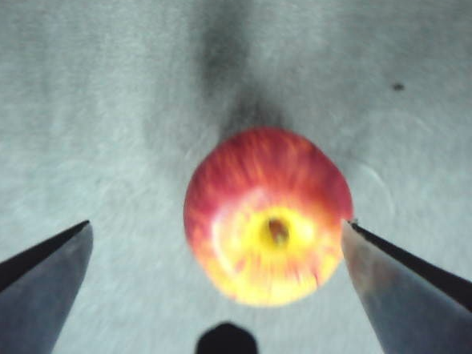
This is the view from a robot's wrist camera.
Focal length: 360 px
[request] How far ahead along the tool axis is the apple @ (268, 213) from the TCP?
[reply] 0.006 m
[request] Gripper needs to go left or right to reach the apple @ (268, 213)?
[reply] right
